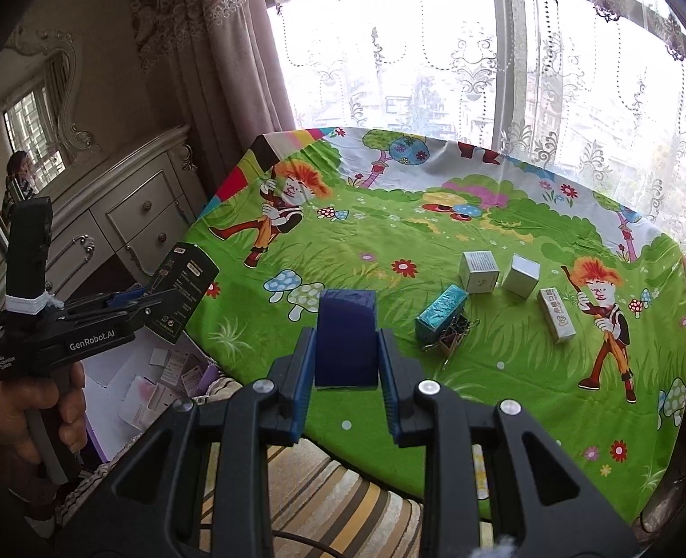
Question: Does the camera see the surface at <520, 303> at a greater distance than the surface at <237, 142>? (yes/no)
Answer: no

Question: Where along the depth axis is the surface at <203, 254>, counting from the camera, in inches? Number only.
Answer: 8.4

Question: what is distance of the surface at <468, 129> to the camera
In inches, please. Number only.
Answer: 22.3

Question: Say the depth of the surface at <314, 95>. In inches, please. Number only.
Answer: 27.3

